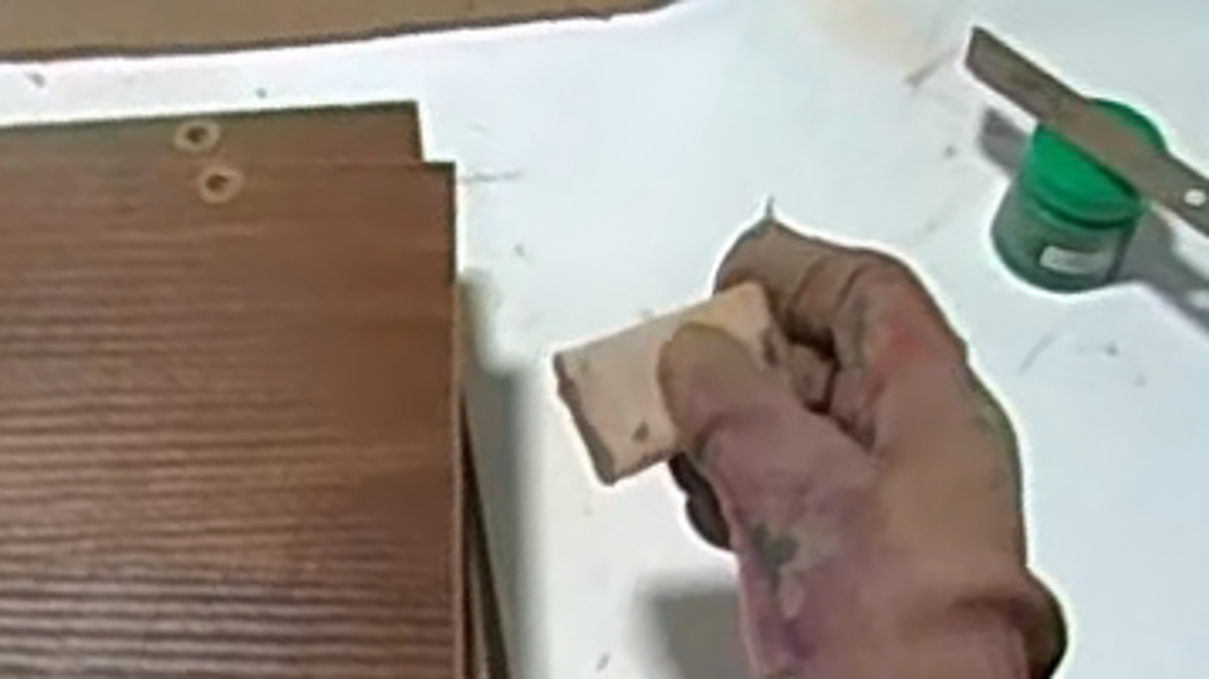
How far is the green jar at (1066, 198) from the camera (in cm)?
59.1
